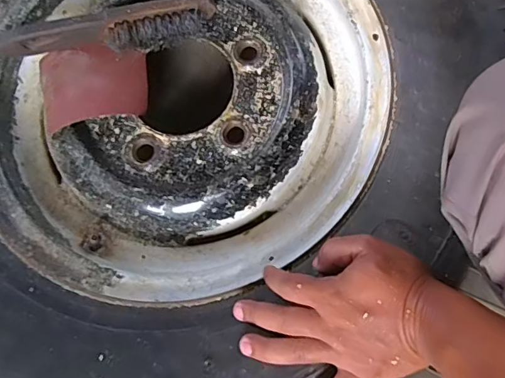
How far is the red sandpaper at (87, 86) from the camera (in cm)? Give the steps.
Edge pixels: (41, 92), (148, 92)
Physical size ≈ 11.4 cm
Apparent size = 148 − 41 = 107 px
Focal length ≈ 450 px
Distance = focal length × physical size / apparent size = 450 × 11.4 / 107 = 47.9 cm
